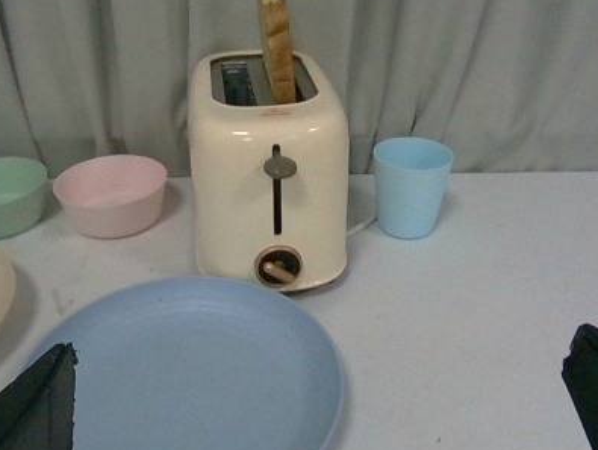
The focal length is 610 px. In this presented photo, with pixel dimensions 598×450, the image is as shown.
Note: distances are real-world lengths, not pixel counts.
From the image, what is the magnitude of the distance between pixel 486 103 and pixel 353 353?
0.347 metres

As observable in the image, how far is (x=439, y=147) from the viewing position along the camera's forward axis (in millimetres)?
612

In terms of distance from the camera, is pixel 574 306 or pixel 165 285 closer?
pixel 165 285

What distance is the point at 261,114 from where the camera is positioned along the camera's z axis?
1.525 feet

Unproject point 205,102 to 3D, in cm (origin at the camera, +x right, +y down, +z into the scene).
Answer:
(-7.7, -10.1, 48.8)

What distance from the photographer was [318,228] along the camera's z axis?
1.613 ft

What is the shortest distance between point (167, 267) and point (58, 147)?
23.0cm

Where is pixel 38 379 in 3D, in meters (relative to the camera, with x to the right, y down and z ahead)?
(-0.038, 0.023, 0.085)

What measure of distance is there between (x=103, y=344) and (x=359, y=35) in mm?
388

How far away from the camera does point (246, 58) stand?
23.68 inches

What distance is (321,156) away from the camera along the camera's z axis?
0.467 meters

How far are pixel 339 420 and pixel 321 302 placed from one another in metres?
0.151

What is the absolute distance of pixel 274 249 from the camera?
1.602ft

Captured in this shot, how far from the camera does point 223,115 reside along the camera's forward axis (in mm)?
463

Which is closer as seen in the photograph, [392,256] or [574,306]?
[574,306]

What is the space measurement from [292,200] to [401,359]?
0.484 feet

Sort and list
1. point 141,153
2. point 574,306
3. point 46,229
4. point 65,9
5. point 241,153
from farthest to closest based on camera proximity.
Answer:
point 141,153 > point 46,229 > point 65,9 > point 574,306 > point 241,153

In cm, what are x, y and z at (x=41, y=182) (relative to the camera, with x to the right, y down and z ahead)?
(-26.9, -4.4, 60.9)

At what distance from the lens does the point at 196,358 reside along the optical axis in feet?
1.493

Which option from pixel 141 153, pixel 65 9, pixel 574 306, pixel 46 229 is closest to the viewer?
pixel 574 306

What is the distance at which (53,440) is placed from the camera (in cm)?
8.8

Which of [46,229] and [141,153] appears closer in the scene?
[46,229]

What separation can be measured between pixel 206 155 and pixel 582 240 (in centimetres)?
39.0
